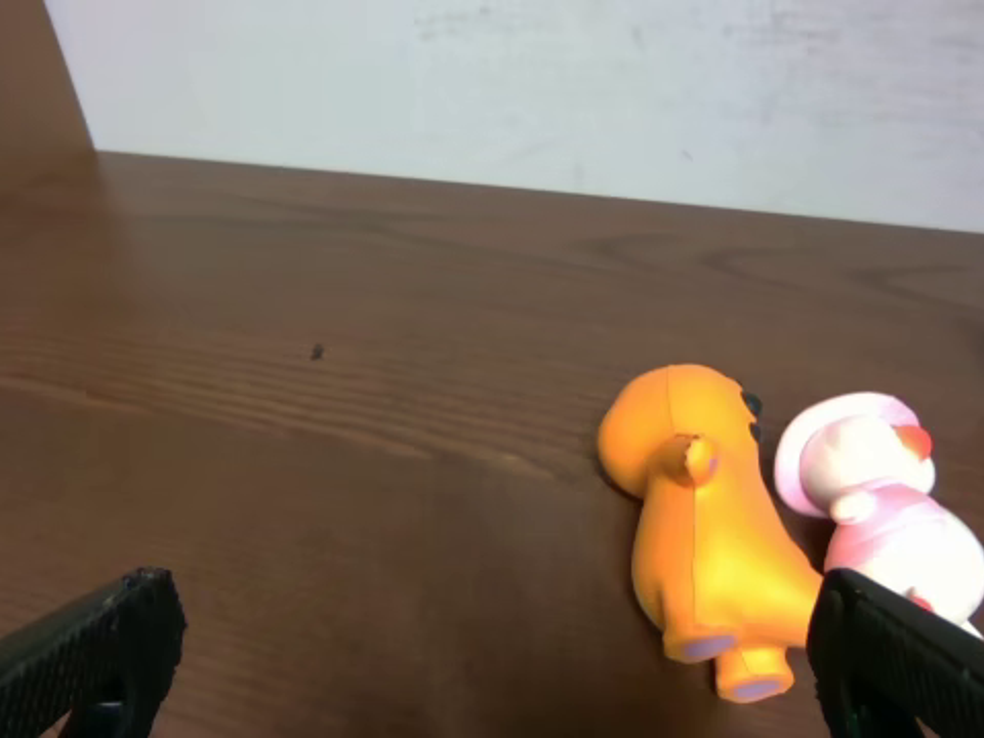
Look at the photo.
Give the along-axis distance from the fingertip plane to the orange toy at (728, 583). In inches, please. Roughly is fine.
4 in.
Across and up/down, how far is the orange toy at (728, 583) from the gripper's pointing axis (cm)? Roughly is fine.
Right by 8 cm / down by 9 cm.
